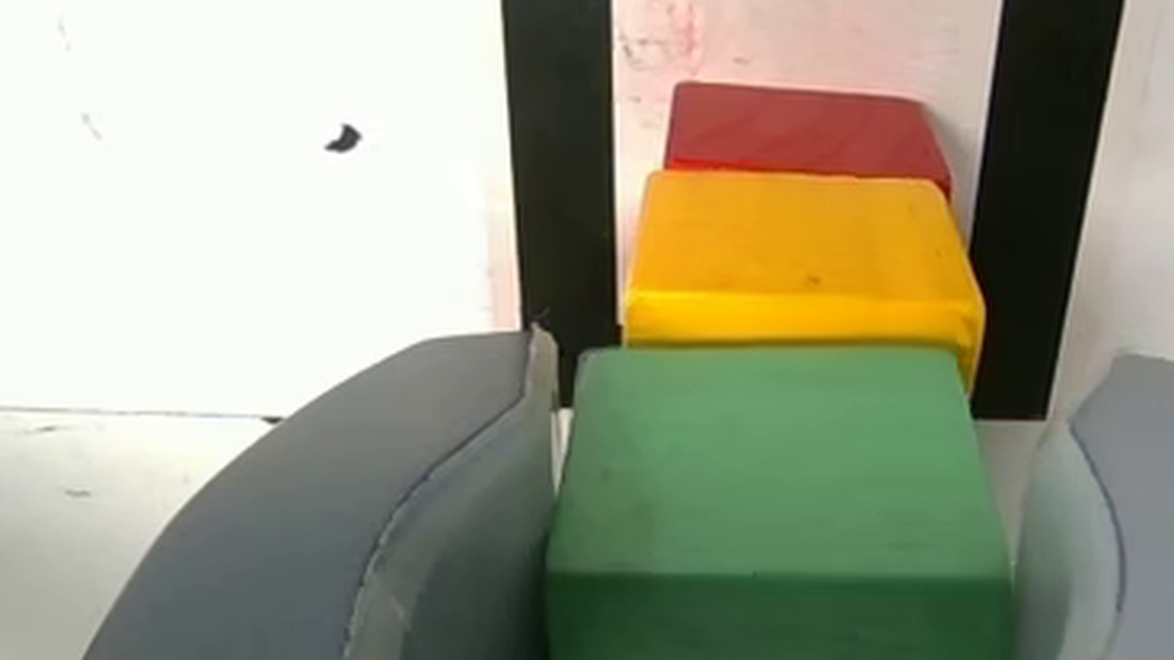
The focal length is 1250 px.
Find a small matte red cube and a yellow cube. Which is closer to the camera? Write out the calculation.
Small matte red cube: at (722, 125), depth: about 19.1 cm
Yellow cube: at (744, 253), depth: about 14.6 cm
Comparison: 14.6 < 19.1
Answer: yellow cube
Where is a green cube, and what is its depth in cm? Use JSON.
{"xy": [780, 556], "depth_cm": 10.8}
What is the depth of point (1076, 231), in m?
0.21
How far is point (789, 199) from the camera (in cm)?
15.9
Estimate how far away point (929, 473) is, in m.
0.12
